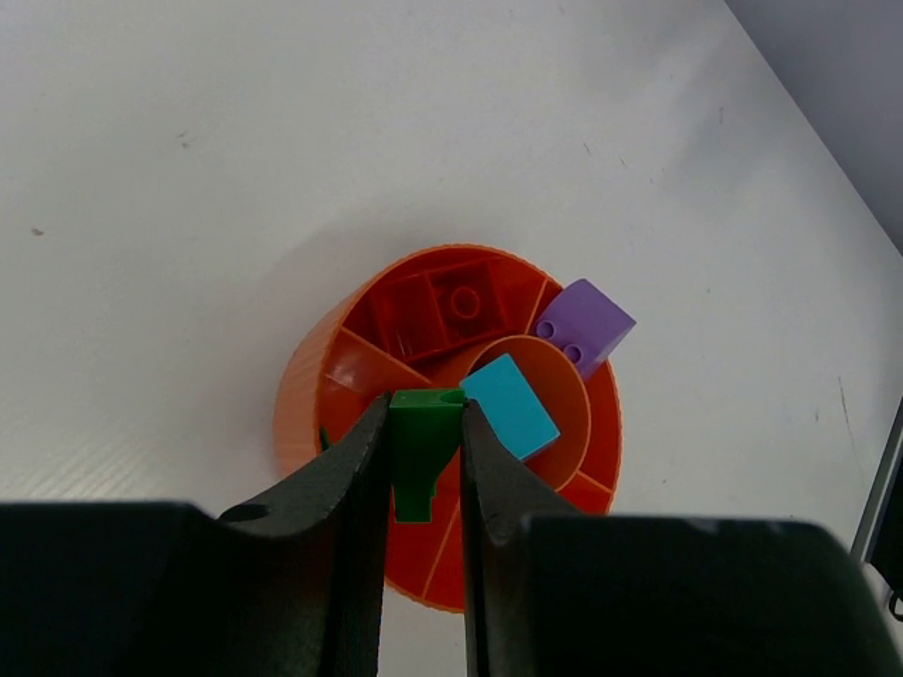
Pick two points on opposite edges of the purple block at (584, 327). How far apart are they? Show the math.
True span ≈ 3.4 cm
Edge pixels: (553, 299), (612, 352)
Apparent span = √((612 − 553)² + (352 − 299)²) = 79 px
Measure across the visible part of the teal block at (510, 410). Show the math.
True span ≈ 3.2 cm
Edge pixels: (482, 366), (537, 452)
Apparent span = √((537 − 482)² + (452 − 366)²) = 102 px
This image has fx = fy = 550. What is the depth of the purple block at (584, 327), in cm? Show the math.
Depth = focal length × true span / apparent span = 550 × 3.4 / 79 = 23.7 cm
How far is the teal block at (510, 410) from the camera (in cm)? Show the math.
Depth = focal length × true span / apparent span = 550 × 3.2 / 102 = 17.3 cm
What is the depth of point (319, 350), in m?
0.203
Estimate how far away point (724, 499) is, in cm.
40.7
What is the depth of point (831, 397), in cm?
49.3
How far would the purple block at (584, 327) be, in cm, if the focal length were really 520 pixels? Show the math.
Depth = focal length × true span / apparent span = 520 × 3.4 / 79 = 22.4 cm
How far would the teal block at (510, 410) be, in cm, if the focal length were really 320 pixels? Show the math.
Depth = focal length × true span / apparent span = 320 × 3.2 / 102 = 10.0 cm
